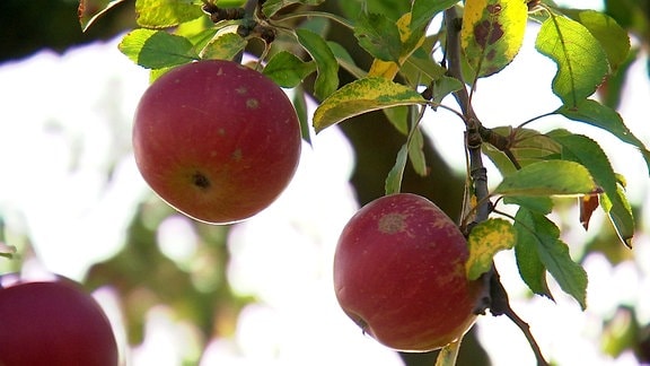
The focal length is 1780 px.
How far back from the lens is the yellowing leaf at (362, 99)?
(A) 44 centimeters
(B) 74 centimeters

B

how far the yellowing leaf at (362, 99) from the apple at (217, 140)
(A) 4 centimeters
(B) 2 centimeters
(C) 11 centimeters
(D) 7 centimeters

D

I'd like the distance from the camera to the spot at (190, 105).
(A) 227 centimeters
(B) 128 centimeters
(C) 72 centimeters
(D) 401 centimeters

C

